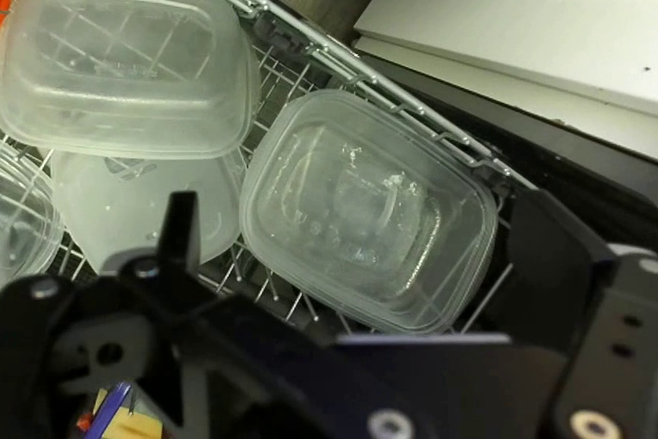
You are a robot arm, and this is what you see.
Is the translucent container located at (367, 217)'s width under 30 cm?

Yes

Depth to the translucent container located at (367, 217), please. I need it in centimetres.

51.2 cm

